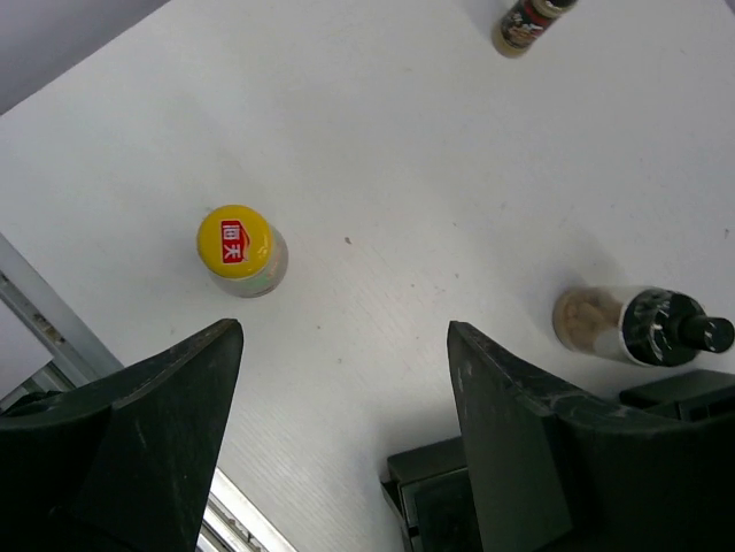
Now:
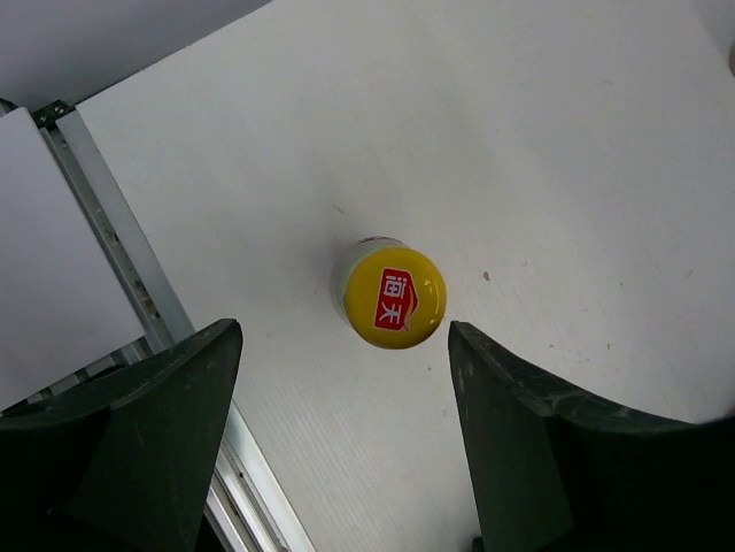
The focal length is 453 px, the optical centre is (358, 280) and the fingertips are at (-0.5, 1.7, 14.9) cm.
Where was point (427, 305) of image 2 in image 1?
[257, 241]
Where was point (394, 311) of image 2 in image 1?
[234, 249]
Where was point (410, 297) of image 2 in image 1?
[244, 237]
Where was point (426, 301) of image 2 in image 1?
[256, 239]
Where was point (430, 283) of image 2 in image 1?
[256, 227]
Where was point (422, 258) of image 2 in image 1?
[250, 211]
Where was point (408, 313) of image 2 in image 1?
[245, 249]
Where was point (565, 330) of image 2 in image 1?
[420, 271]
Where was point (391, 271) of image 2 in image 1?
[226, 222]
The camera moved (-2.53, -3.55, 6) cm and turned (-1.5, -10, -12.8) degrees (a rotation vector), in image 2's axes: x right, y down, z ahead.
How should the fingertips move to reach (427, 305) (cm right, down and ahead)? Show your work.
In image 1: (257, 241)
Lens distortion: small
With the camera's turn undone = (257, 241) rotated by (1.5, 10, 12.8) degrees = (349, 218)
Shift in y = 218 − 305 = -87 px
Pixels from centre = 218 − 280 = -62 px
Depth = (focal length × move down − pixels from centre × move ahead) ÷ shift = (453 × (-3.55) − (-62) × 6) ÷ (-87) = (-1608.15 − (-372)) ÷ (-87) = -1236.15 ÷ (-87) = 14.2 cm
Right of the camera = (x − centre x) × depth ÷ focal length = (427 − 358) × 14.2 ÷ 453 = 2.2 cm
Down from the camera = (y − centre y) × depth ÷ focal length = (305 − 280) × 14.2 ÷ 453 = 0.8 cm
Offset = (right, down, depth) − fingertips = (2.2, 0.8, 14.2) − (-0.5, 1.7, 14.9) = (2.7, -0.9, -0.7) cm
Between the fingers? maybe
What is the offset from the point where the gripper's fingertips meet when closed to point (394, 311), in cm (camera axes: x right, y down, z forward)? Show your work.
In image 1: (234, 249)
Lens distortion: small
With the camera's turn undone = (234, 249) rotated by (1.5, 10, 12.8) degrees = (326, 221)
Shift in y = 221 − 311 = -90 px
Pixels from centre = 221 − 280 = -59 px
Depth = (focal length × move down − pixels from centre × move ahead) ÷ shift = (453 × (-3.55) − (-59) × 6) ÷ (-90) = (-1608.15 − (-354)) ÷ (-90) = -1254.15 ÷ (-90) = 13.9 cm
Right of the camera = (x − centre x) × depth ÷ focal length = (394 − 358) × 13.9 ÷ 453 = 1.1 cm
Down from the camera = (y − centre y) × depth ÷ focal length = (311 − 280) × 13.9 ÷ 453 = 1.0 cm
Offset = (right, down, depth) − fingertips = (1.1, 1.0, 13.9) − (-0.5, 1.7, 14.9) = (1.6, -0.7, -1.0) cm
Between the fingers? maybe
